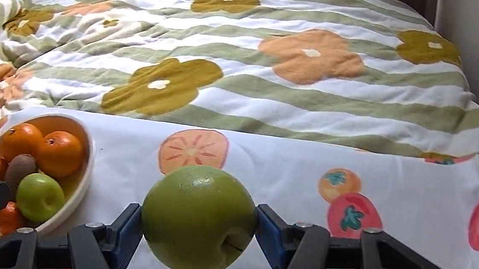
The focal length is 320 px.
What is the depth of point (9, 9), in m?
1.051
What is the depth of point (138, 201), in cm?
32.8
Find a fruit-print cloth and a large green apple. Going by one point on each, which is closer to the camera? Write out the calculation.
Fruit-print cloth: pixel (277, 163), depth ≈ 33.9 cm
Large green apple: pixel (199, 220), depth ≈ 11.7 cm
Comparison: 11.7 < 33.9
Closer to the camera: large green apple
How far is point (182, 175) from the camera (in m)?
0.130
